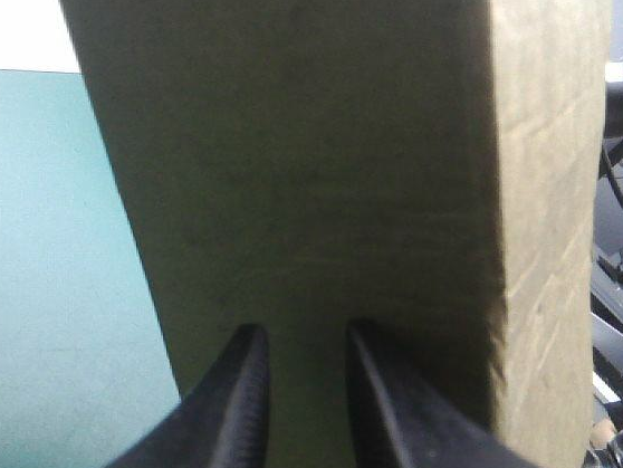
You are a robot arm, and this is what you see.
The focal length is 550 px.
Can you see whether the surface at (133, 304) or the board seen at (317, 143) is farther from the camera? Tell me briefly.
Answer:
It's the surface at (133, 304).
How far is the surface at (132, 460) from me, looking through this camera? Tell me briefly.
Answer:
Looks like 7.0 cm.
Verify: the surface at (213, 466) has smaller depth from the camera than the surface at (42, 256).
Answer:
yes
How much distance separates the camera from the surface at (18, 305)? Tell me briefly.
Answer:
Estimated at 46.5 cm.
how far the surface at (133, 304) from the board seen at (317, 143)
Tell me briefly.
Answer:
It's about 48.7 cm.
